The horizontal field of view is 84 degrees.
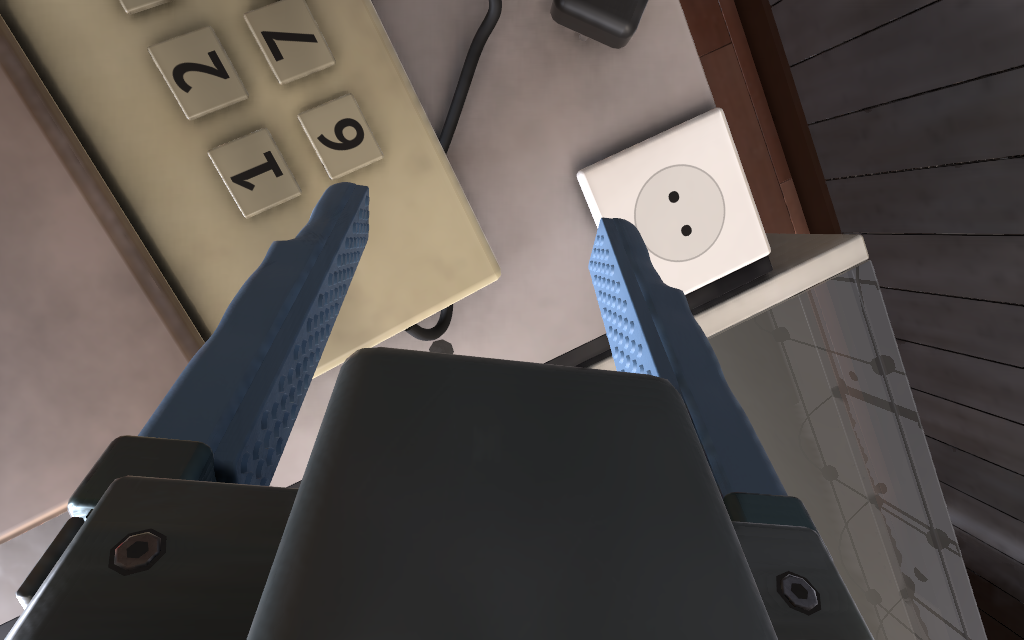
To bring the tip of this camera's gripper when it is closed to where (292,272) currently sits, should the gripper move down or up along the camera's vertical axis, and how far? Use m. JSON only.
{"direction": "down", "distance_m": 0.017}

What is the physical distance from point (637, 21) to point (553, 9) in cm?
3.8

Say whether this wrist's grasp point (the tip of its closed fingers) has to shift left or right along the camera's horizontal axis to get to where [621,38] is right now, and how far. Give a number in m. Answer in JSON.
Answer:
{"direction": "right", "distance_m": 0.057}

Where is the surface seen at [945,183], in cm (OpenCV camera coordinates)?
(73.2, -23.1, 95.7)

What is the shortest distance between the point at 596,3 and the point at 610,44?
2.2 centimetres

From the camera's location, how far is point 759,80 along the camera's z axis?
127.4cm

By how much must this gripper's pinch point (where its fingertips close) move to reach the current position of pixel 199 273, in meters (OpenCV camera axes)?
(-0.111, 0.009, 0.051)

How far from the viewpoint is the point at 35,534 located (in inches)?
11.36

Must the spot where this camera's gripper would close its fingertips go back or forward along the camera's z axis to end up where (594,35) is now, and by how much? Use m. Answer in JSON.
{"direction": "forward", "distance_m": 0.095}

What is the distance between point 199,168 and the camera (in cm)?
21.5

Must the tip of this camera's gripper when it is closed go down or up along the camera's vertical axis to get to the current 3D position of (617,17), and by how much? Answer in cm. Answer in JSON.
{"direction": "up", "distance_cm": 10.5}

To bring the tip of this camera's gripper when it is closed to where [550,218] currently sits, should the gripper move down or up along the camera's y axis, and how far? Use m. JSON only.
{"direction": "up", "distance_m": 0.027}

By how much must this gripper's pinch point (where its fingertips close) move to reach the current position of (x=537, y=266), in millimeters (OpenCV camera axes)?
(22, -2, 138)

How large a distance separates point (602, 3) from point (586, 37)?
0.036 m

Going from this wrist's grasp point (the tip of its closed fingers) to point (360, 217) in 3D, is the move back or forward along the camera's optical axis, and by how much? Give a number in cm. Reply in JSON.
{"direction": "back", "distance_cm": 1.8}

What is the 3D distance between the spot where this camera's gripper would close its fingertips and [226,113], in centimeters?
12.4

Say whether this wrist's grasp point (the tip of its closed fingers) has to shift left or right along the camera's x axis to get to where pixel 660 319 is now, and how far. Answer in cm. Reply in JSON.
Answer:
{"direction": "right", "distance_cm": 4.0}

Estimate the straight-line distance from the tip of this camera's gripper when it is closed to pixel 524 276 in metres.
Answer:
0.138

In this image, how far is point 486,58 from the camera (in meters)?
0.284

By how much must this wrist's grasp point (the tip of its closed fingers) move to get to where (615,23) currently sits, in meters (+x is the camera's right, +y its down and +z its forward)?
(0.054, -0.103, 0.082)
